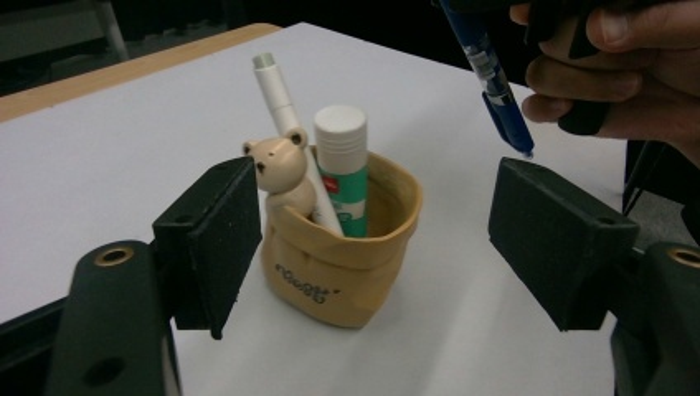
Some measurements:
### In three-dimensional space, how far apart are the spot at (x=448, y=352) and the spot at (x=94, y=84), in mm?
roughly 483 mm

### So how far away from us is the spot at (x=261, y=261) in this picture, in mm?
roughly 215 mm

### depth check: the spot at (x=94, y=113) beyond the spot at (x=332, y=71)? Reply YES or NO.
NO

